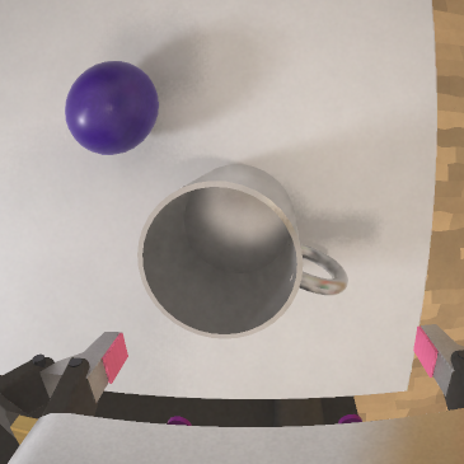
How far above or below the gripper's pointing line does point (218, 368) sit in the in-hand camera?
The TCP, moving up or down in the tool frame to center on point (218, 368), needs to go 132 millimetres down.
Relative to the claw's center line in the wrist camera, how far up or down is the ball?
In the eye-in-hand camera, the up/down gap between the gripper's aim and the ball is 94 millimetres up.
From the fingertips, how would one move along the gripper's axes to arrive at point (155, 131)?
I can touch point (155, 131) with my fingertips by moving 88 millimetres to the left, 79 millimetres up and 166 millimetres forward.
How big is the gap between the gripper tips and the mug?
The mug sits 167 millimetres from the gripper's fingertips.
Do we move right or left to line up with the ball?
The ball is positioned to the gripper's left.
